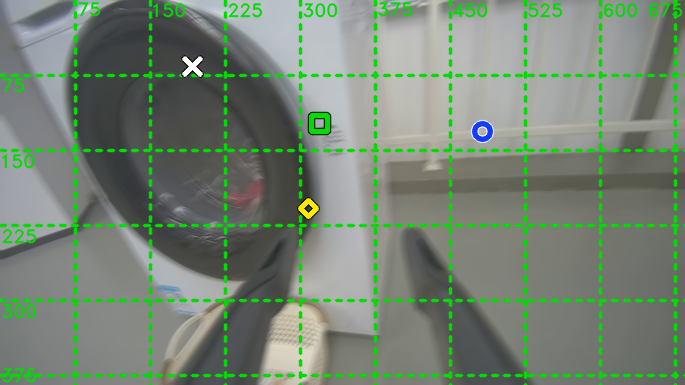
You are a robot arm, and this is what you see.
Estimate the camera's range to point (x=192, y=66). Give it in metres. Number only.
0.360

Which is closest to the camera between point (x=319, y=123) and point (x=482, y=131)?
point (x=319, y=123)

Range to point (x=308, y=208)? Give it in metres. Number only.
0.412

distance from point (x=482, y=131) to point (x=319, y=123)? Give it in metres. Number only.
1.104

